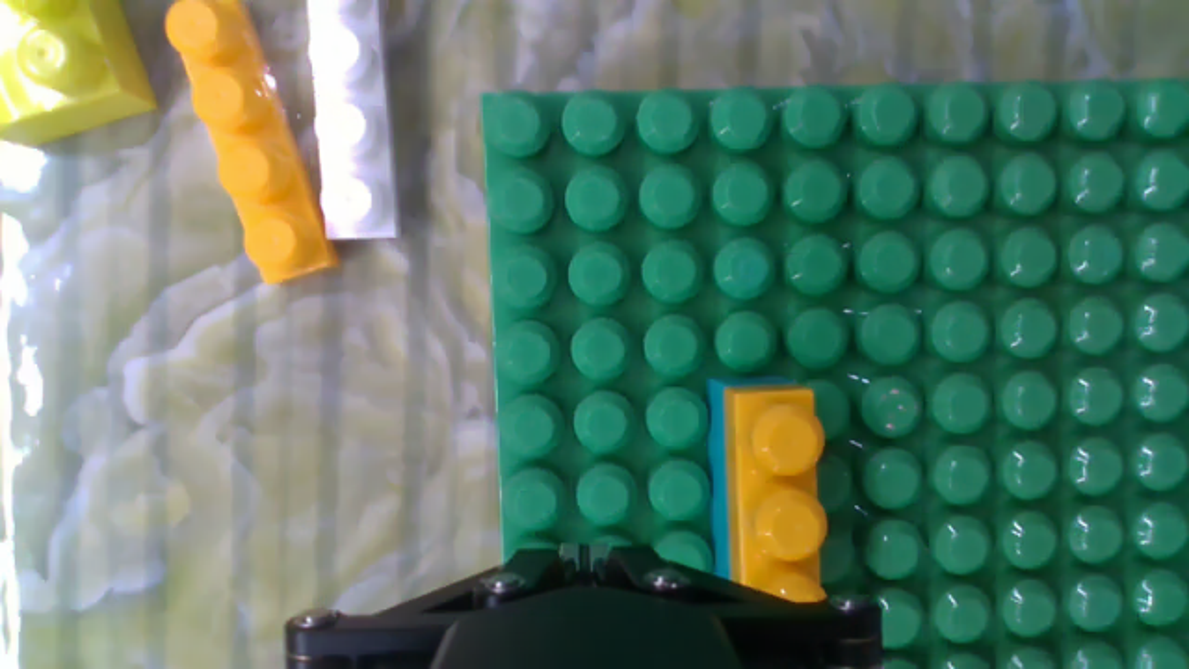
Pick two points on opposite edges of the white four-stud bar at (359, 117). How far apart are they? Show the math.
True size ≈ 3.1 cm
Edges: (314, 121), (386, 116)
Size in pixels = √((386 - 314)² + (121 - 116)²) = 72 px
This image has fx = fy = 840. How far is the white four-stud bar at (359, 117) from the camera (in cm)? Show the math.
Distance from the camera = focal length · true size / size in pixels = 840 · 3.1 / 72 = 36.2 cm
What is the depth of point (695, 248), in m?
0.361
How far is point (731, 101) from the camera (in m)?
0.351
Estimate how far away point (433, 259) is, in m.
0.406
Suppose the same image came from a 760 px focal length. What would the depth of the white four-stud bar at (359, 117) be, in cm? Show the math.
Distance from the camera = focal length · true size / size in pixels = 760 · 3.1 / 72 = 32.7 cm
